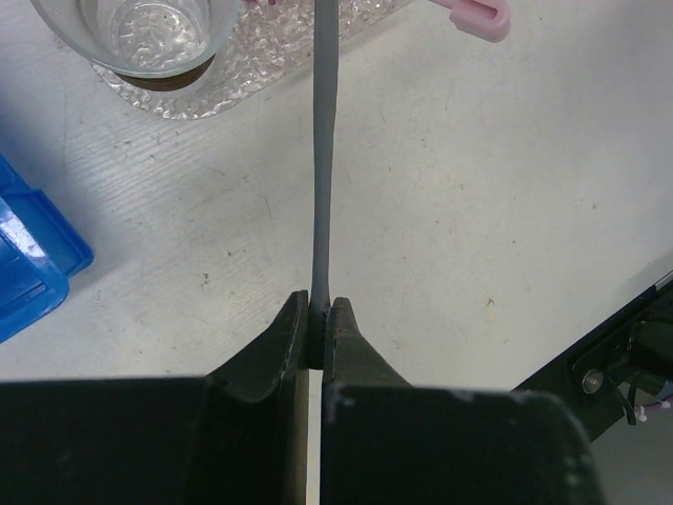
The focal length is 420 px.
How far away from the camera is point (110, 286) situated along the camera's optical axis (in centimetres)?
28.7

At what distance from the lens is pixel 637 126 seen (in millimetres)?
413

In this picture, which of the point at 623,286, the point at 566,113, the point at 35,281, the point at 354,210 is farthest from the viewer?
the point at 623,286

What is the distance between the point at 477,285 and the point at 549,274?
0.086m

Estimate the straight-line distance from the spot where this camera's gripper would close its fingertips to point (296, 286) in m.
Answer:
0.183

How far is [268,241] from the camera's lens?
317mm

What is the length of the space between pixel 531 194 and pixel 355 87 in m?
0.197

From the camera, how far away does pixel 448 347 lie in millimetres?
392

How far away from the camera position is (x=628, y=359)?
18.00 inches

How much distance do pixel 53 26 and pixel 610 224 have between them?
1.586 feet

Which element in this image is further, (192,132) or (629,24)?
(629,24)

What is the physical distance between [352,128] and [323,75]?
165mm

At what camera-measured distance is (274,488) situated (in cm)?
6.5

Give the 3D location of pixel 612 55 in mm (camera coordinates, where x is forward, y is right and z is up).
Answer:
(385, 262, 190)

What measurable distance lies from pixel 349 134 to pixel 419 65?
0.262ft

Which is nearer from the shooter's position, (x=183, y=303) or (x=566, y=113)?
(x=183, y=303)

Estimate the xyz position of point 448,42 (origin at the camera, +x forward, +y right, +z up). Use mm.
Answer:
(331, 92, 173)

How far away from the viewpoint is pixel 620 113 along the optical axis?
0.402 metres

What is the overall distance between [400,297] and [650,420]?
16.10 inches

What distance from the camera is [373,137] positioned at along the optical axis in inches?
12.86

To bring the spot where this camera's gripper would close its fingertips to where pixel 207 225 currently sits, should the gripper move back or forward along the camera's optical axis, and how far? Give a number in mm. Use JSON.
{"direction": "forward", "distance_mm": 151}

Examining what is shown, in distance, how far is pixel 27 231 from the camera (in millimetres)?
193

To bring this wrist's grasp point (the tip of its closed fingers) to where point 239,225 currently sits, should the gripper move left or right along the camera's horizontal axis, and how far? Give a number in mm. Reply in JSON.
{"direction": "left", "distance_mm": 66}

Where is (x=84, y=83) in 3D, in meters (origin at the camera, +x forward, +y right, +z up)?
(0.258, -0.158, 0.110)

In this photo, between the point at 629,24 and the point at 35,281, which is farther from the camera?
the point at 629,24

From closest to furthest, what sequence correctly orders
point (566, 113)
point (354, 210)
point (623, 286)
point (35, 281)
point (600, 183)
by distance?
point (35, 281)
point (354, 210)
point (566, 113)
point (600, 183)
point (623, 286)

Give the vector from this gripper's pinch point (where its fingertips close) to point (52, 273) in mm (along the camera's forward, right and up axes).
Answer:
(50, -132, 9)
